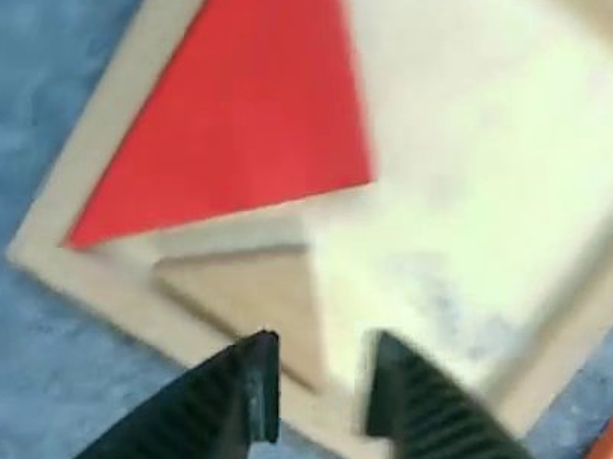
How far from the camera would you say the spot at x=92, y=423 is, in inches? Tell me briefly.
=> The depth is 6.7 in.
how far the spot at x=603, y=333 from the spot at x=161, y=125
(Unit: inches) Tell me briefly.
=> About 4.1 in.
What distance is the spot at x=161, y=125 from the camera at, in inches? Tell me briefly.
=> That's 5.5 in.
